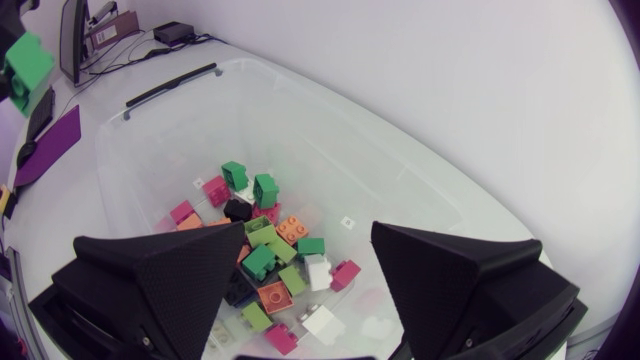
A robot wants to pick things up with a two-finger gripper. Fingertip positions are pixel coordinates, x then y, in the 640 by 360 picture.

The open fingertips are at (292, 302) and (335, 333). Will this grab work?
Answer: No

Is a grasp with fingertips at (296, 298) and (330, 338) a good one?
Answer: No

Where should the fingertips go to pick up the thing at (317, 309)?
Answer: [[304, 339], [327, 301]]

